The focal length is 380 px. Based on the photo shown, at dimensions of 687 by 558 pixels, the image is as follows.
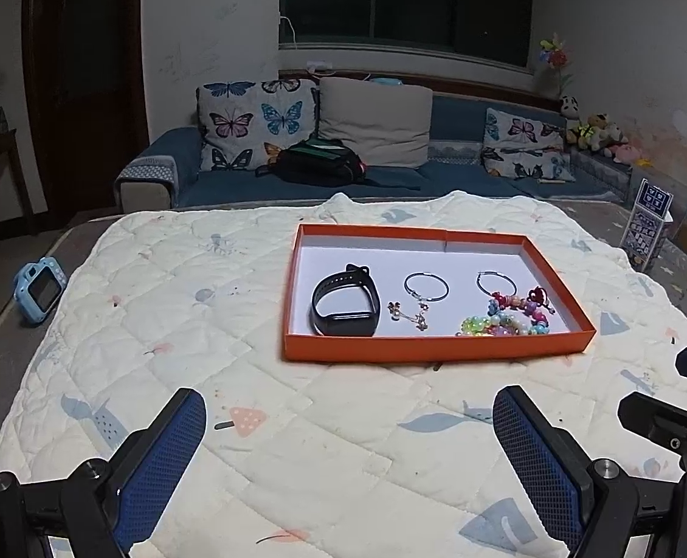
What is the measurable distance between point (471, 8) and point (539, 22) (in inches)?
23.74

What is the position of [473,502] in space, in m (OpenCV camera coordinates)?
(0.085, 0.146, 0.203)

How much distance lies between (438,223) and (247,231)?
27.3 centimetres

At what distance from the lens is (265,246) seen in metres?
0.462

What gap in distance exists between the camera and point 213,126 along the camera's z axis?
65.77 inches

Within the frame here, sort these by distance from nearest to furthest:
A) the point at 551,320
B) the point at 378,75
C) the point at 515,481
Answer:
1. the point at 515,481
2. the point at 551,320
3. the point at 378,75

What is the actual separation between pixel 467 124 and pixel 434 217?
175.0 centimetres

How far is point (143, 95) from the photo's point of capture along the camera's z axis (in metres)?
1.718

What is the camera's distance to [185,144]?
1.532m

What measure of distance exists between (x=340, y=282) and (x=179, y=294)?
17.5 centimetres

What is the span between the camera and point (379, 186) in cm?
159.5

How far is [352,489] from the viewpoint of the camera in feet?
0.702

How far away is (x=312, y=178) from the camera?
62.29 inches

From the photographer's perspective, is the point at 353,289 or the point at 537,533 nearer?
the point at 537,533

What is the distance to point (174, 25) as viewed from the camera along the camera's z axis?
1.540 metres

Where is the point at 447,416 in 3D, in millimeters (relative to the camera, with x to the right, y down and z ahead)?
(80, 105, 265)

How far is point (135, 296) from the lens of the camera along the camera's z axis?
0.369m

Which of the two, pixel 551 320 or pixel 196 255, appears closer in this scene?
pixel 551 320

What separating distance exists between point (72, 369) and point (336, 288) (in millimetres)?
281

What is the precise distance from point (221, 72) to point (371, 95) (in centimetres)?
84.2

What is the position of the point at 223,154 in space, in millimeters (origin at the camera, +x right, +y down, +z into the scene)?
(-587, -610, 1692)

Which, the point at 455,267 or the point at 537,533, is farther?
the point at 455,267

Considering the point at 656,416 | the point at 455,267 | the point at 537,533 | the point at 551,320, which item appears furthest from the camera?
the point at 455,267
